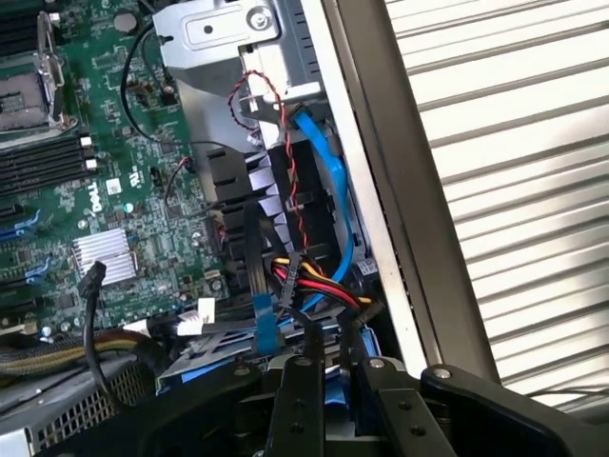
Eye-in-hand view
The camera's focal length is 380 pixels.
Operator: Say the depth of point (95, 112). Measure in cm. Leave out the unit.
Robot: 33.9
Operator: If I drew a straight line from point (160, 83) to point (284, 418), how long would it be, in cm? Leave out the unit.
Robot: 34.3
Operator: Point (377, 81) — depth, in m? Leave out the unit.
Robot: 0.195
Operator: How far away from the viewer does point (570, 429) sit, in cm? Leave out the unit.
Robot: 7.7
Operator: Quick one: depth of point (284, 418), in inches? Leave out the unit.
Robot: 3.1
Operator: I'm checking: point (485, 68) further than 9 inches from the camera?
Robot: yes
